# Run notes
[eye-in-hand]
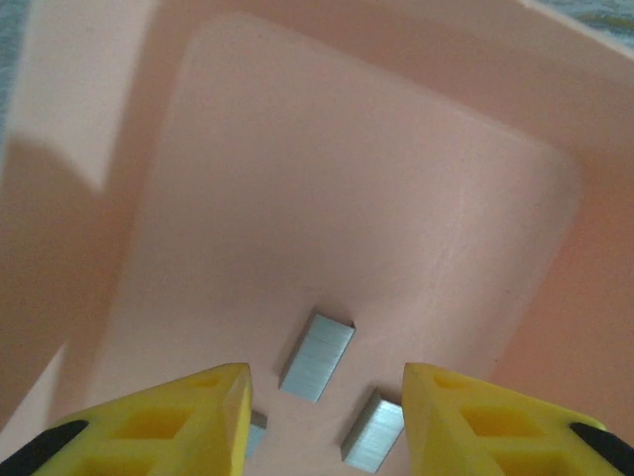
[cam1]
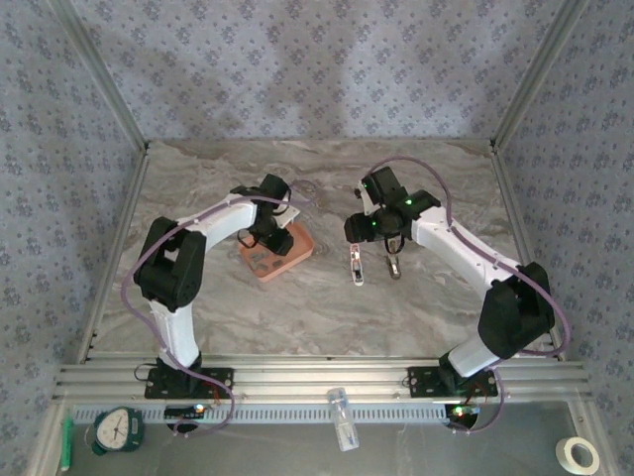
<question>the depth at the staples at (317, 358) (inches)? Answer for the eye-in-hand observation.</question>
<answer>4.5</answer>
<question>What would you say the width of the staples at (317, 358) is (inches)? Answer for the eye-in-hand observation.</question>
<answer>0.5</answer>
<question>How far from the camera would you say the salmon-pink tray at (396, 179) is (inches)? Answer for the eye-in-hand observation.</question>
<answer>4.2</answer>
